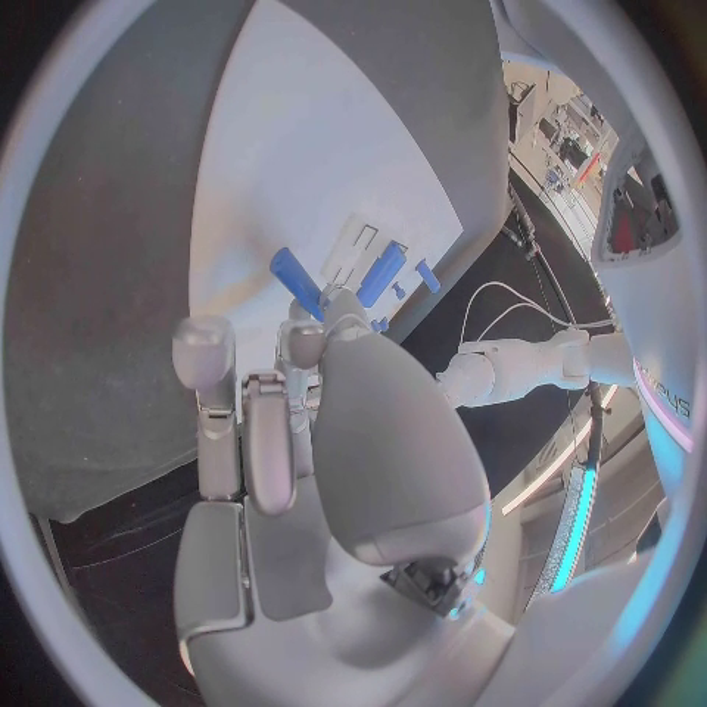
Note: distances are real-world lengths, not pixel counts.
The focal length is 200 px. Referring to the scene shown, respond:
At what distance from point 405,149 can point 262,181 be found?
0.109m

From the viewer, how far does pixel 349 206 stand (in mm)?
133

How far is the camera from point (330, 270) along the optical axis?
170 millimetres

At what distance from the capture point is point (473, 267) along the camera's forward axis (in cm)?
63.3

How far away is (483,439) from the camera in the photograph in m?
0.899

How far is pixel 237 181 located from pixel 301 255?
0.070 m

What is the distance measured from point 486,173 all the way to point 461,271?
0.428 metres

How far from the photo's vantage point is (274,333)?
0.647ft

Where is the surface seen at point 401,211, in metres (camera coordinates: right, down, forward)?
(0.054, -0.110, 0.170)

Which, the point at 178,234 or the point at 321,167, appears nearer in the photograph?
the point at 178,234

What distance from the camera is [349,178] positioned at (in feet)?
0.376

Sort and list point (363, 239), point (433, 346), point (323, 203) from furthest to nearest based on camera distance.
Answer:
point (433, 346) > point (363, 239) > point (323, 203)

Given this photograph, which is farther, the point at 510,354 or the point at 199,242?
the point at 510,354

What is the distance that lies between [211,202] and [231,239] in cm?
2.4

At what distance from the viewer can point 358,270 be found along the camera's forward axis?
18.2 centimetres

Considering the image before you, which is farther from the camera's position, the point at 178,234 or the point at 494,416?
the point at 494,416

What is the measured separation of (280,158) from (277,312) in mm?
112

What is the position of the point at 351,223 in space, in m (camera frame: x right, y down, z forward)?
(0.004, -0.082, 0.145)

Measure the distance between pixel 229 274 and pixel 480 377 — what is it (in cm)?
41.5

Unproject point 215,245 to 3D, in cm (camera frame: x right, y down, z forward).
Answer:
(-7.5, -5.0, 9.3)

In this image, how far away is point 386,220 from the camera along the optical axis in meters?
0.168

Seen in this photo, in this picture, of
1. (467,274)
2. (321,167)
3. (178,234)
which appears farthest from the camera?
(467,274)

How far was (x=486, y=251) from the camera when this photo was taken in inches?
23.31
